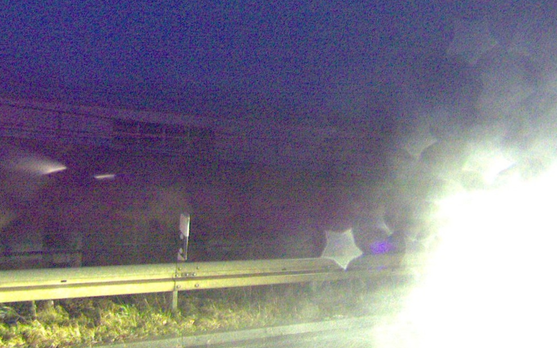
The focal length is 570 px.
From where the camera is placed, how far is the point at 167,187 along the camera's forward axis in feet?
63.6

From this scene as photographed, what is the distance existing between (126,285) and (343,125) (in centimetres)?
2527

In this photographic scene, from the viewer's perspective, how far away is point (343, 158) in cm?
3031

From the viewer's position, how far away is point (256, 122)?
27586mm

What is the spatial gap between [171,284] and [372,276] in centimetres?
345

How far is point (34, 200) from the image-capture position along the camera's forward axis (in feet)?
73.3

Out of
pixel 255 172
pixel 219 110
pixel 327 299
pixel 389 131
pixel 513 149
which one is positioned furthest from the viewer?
pixel 513 149

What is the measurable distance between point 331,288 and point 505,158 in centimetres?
3233

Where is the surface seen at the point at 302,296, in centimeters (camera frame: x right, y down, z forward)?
(31, 151, 721)

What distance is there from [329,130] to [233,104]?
571 cm

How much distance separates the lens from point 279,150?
28284 mm

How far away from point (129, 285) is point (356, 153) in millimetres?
25658

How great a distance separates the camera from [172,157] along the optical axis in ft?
58.1

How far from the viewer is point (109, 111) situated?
944 inches

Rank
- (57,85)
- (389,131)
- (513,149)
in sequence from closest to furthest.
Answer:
(57,85) → (389,131) → (513,149)

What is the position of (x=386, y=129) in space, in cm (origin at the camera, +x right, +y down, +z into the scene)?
(597, -233, 3188)

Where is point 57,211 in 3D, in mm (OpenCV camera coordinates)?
(-7111, 1142, 17731)

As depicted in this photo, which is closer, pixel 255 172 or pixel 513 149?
pixel 255 172

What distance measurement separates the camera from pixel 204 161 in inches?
718

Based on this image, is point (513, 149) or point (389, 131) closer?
point (389, 131)

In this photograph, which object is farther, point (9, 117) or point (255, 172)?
point (9, 117)

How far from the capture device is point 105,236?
23814 mm

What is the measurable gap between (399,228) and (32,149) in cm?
1613
